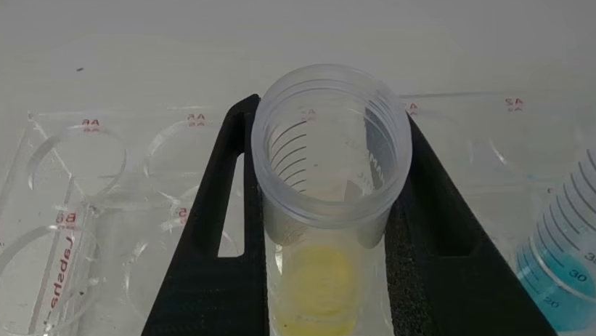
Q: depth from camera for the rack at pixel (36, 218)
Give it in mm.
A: Along the camera's viewing axis, the rack at pixel (36, 218) is 217 millimetres out.
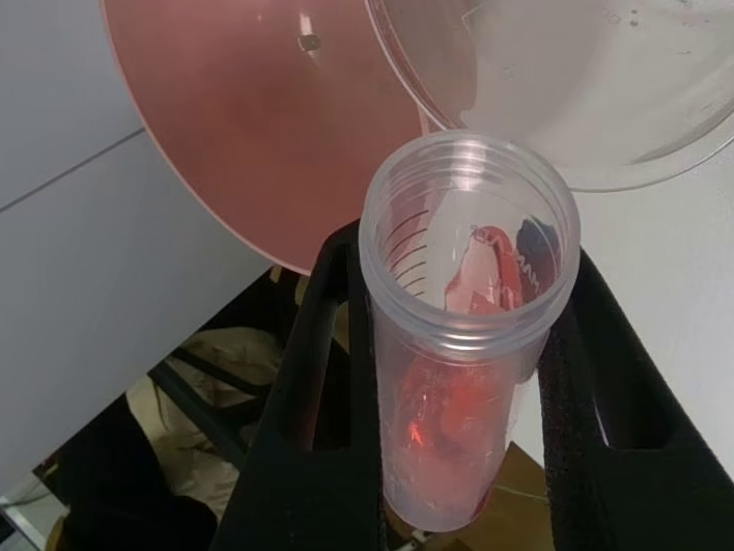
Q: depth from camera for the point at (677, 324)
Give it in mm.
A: Along the camera's viewing axis, the point at (677, 324) is 268 millimetres out.
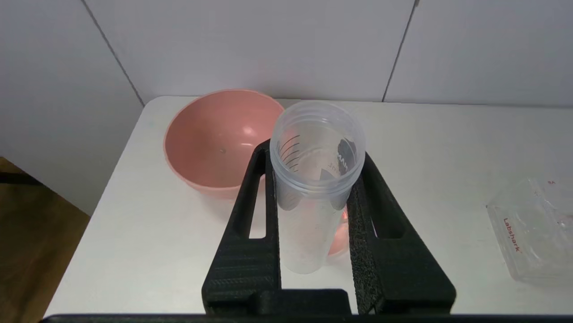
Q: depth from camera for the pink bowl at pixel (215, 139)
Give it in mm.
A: Along the camera's viewing axis, the pink bowl at pixel (215, 139) is 400 millimetres out.
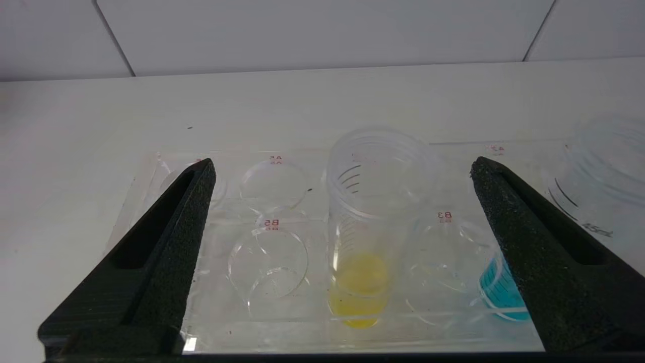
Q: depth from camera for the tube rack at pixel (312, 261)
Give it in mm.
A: Along the camera's viewing axis, the tube rack at pixel (312, 261) is 201 millimetres out.
